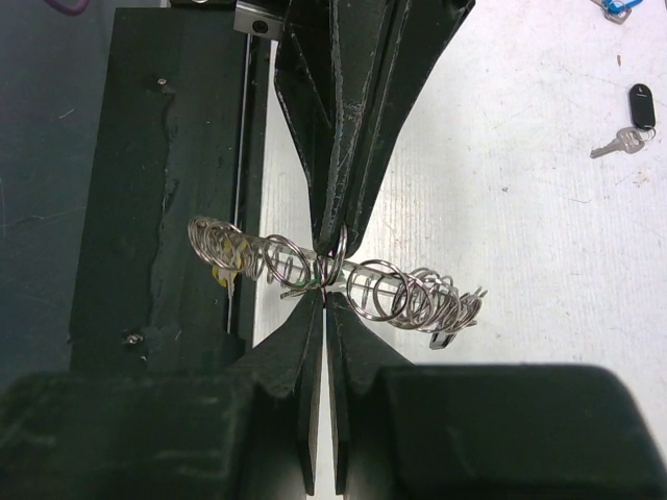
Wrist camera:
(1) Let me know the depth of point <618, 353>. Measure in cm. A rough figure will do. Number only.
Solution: 34
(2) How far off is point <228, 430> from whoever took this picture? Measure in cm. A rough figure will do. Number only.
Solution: 4
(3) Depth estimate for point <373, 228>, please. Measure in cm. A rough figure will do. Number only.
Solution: 36
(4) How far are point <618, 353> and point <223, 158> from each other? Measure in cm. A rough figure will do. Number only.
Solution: 38
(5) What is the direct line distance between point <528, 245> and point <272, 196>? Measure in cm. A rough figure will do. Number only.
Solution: 23
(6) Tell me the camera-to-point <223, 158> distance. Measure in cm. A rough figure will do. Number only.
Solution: 38
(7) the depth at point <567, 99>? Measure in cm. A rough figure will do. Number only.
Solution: 39
